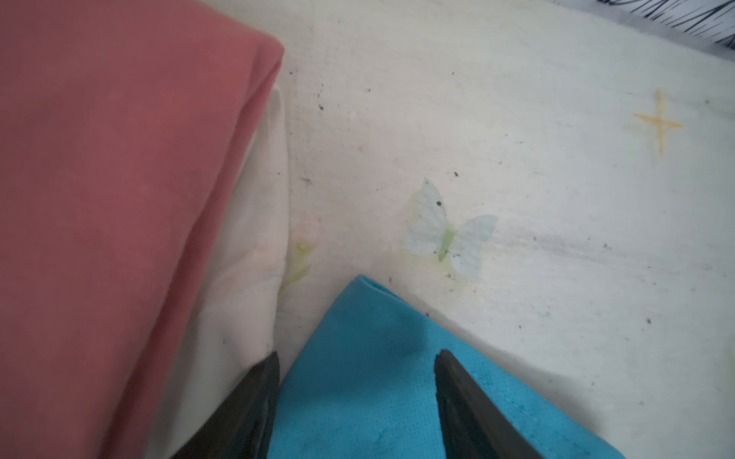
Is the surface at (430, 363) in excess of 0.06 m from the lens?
Yep

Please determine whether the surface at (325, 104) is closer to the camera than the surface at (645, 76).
Yep

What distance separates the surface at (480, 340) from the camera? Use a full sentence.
The range from the camera to the surface at (480, 340) is 0.117 m.

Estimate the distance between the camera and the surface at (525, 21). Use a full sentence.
The z-distance from the camera to the surface at (525, 21) is 0.140 m.

